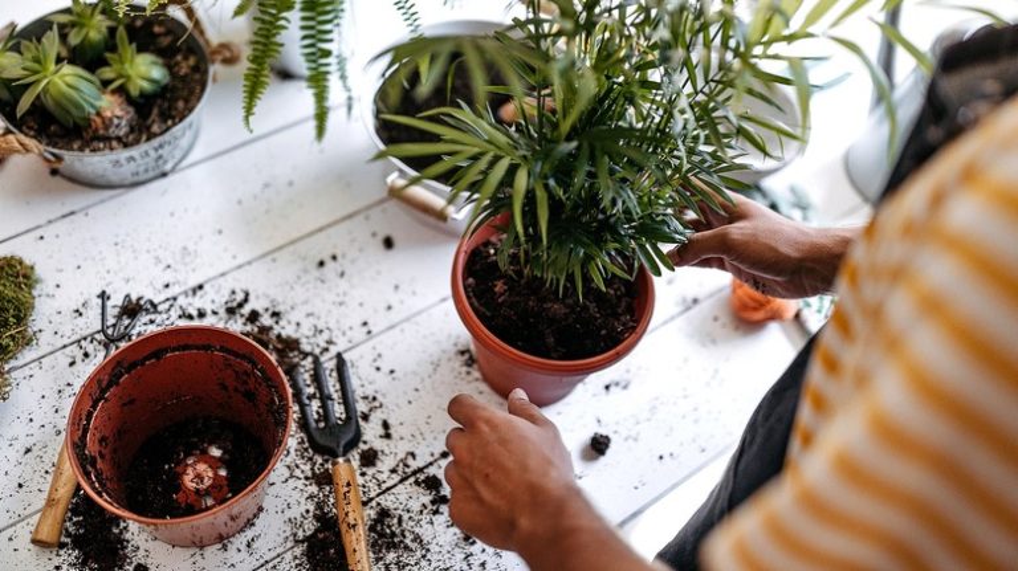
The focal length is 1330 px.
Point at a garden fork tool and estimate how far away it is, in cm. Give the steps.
Pixel: (61, 468)
Endpoints: (40, 545), (127, 296)
Size in the image = sqrt((127 - 40)^2 + (545 - 296)^2) = 264 px
Real size: about 19.0 cm
Depth = focal length * real size / size in the image = 1330 * 19.0 / 264 = 95.7 cm
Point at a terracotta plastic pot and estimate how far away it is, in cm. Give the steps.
Pixel: (170, 400)
Endpoints: (72, 467), (279, 368)
Size in the image = sqrt((279 - 72)^2 + (467 - 368)^2) = 229 px
Real size: about 16.3 cm
Depth = focal length * real size / size in the image = 1330 * 16.3 / 229 = 94.7 cm
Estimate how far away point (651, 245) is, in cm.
89.6
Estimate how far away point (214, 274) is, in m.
1.080
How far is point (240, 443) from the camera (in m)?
1.008
